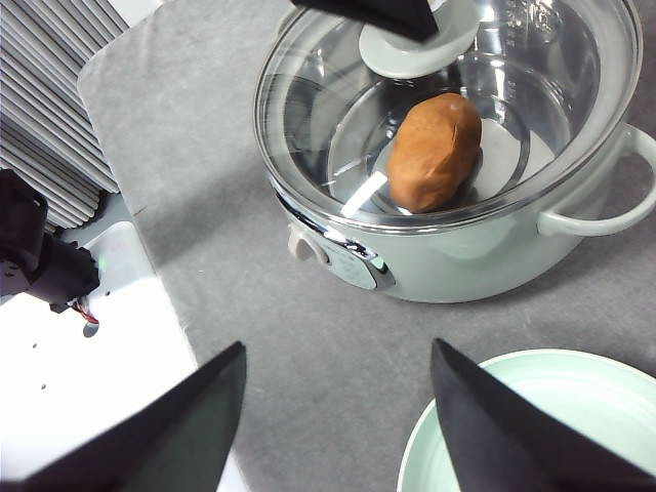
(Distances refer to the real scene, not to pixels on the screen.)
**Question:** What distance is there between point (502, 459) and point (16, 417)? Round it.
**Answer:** around 52 centimeters

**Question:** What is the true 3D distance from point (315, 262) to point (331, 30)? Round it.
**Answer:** around 19 centimeters

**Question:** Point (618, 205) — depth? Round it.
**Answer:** around 36 centimeters

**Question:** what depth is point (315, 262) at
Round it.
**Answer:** around 42 centimeters

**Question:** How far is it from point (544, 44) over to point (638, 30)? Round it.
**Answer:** around 8 centimeters

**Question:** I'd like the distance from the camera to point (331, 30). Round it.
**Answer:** around 37 centimeters

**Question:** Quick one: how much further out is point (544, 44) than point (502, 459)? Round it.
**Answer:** around 25 centimeters

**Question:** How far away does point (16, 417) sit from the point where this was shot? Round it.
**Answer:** around 45 centimeters

